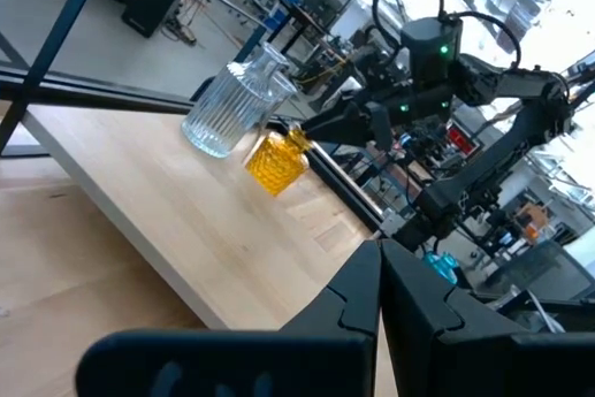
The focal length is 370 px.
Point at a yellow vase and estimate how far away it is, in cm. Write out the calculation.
Pixel: (279, 161)
Edge pixels: (264, 140), (299, 175)
Span in pixels = sqrt((299 - 264)**2 + (175 - 140)**2) = 49 px
Physical span ~ 7.1 cm
Depth = focal length * physical span / span in pixels = 370 * 7.1 / 49 = 53.6 cm
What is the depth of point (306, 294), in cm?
34.2
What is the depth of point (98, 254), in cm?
27.1
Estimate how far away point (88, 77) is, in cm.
207.1
